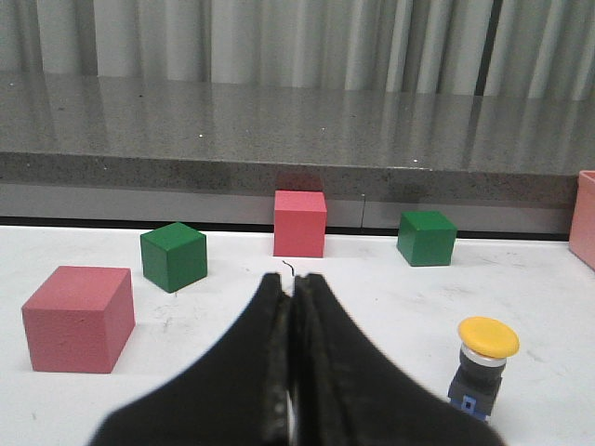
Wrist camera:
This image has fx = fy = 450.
Checking the point at x=431, y=174 against the point at x=12, y=330, the one with less depth is the point at x=12, y=330.
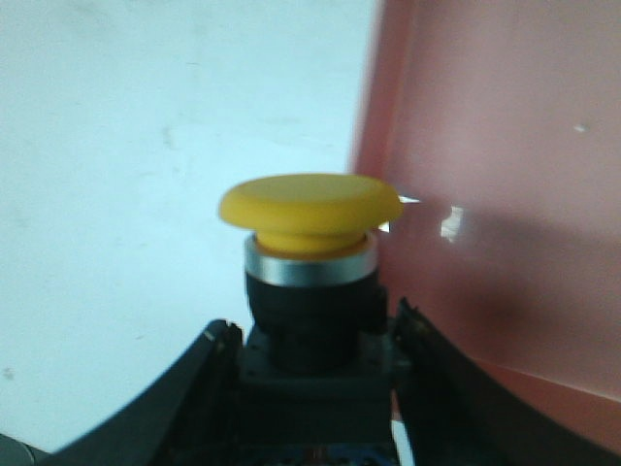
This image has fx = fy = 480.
Checking the point at x=209, y=412 against the point at x=606, y=63, the one with less depth is the point at x=209, y=412.
